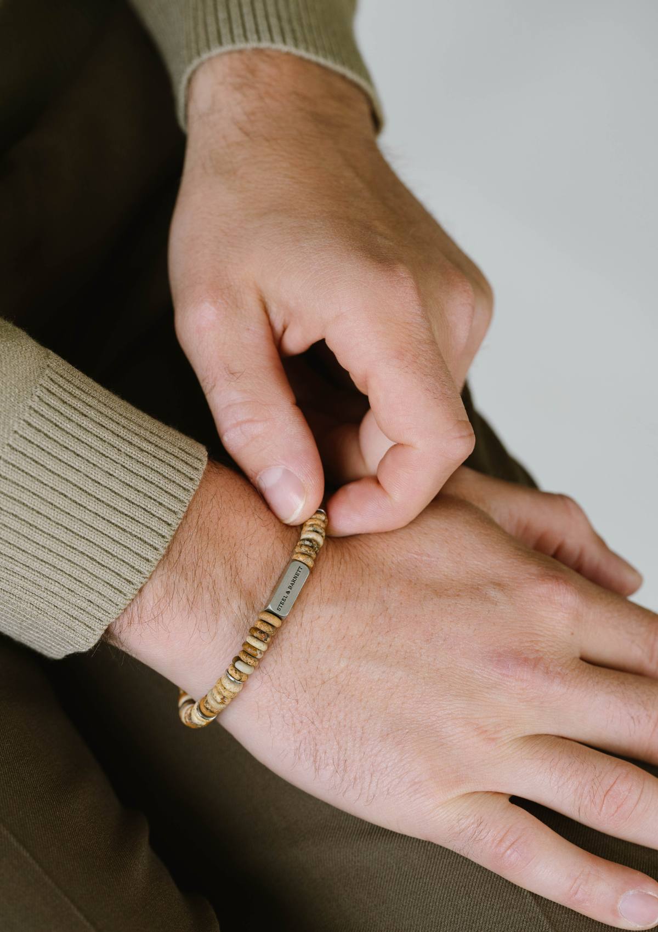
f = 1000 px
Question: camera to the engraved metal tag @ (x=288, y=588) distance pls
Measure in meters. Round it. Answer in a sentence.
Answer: The camera is separated from the engraved metal tag @ (x=288, y=588) by 0.28m.

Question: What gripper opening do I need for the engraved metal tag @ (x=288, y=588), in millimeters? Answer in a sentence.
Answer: The physical width of the engraved metal tag @ (x=288, y=588) comes out to 6mm.

